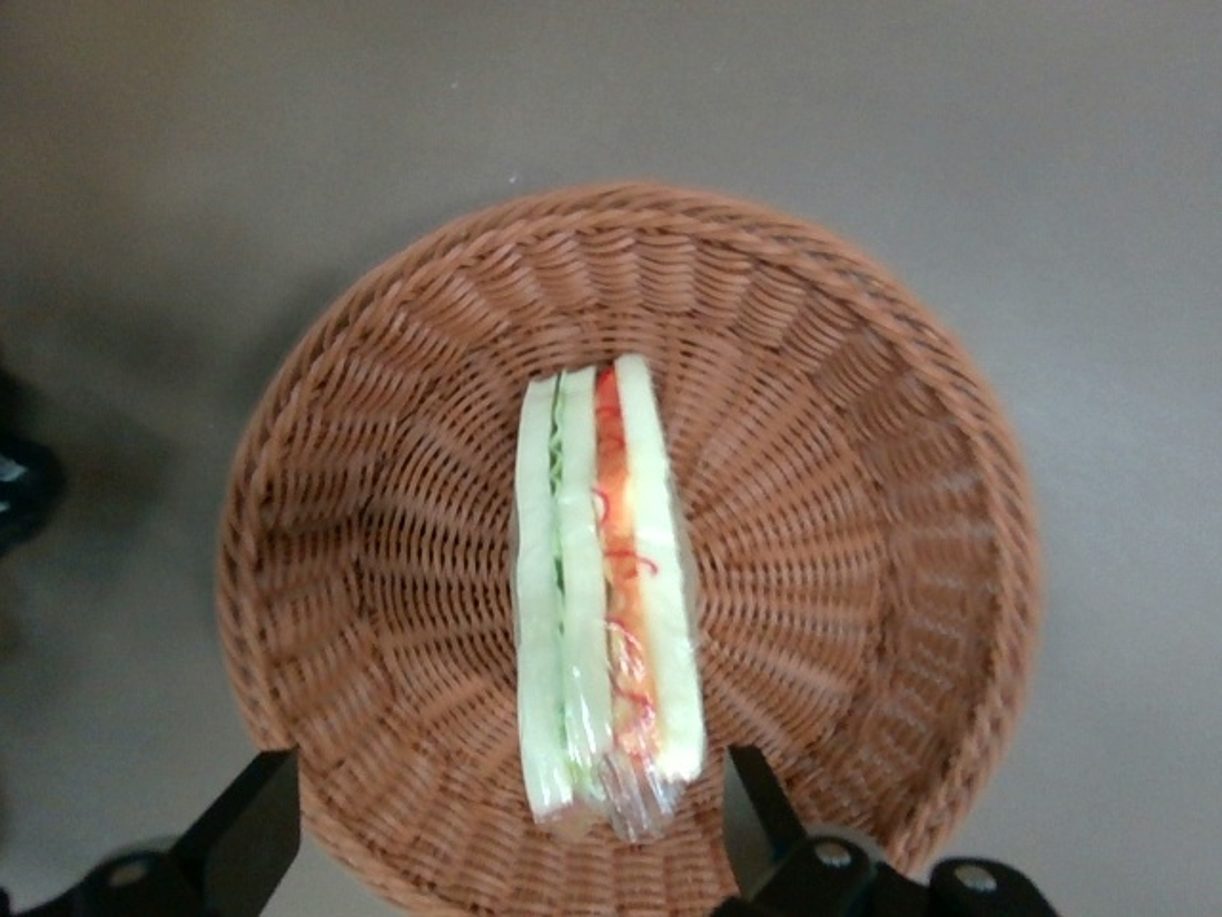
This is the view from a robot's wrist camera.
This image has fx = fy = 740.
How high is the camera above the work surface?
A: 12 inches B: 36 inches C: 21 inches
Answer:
A
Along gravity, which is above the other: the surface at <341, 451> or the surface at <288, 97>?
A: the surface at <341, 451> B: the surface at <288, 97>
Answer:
A
